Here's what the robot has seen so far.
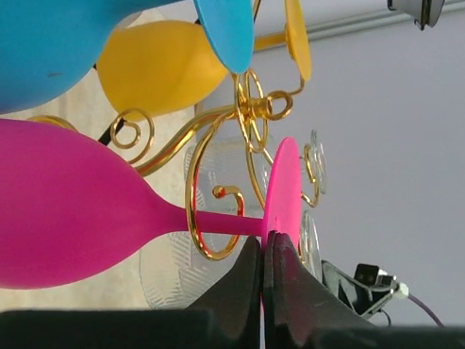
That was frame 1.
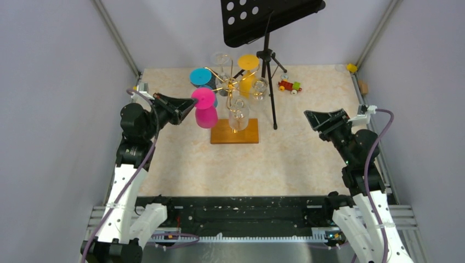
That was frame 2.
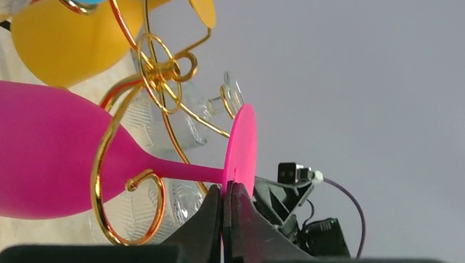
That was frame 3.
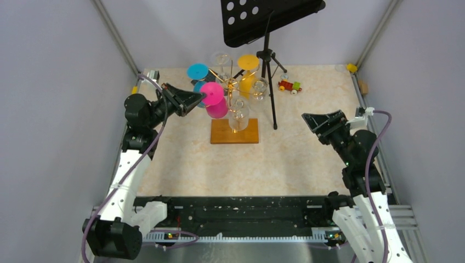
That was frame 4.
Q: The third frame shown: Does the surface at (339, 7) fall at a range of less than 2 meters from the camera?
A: yes
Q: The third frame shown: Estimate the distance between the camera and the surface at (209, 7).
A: 0.309 meters
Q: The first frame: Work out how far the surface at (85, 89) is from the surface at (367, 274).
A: 0.493 meters
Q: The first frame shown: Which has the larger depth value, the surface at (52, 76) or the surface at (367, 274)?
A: the surface at (367, 274)
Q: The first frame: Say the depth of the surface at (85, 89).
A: 0.620 meters
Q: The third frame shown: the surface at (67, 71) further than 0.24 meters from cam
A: yes
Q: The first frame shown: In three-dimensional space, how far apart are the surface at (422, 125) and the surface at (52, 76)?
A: 0.826 meters
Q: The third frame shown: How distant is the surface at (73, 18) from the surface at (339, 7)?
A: 0.718 meters
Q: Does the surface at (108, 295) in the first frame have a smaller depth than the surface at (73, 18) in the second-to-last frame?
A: no
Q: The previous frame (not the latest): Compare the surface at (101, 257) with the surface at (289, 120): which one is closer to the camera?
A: the surface at (101, 257)
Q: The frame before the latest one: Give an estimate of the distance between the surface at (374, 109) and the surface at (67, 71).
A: 0.727 meters
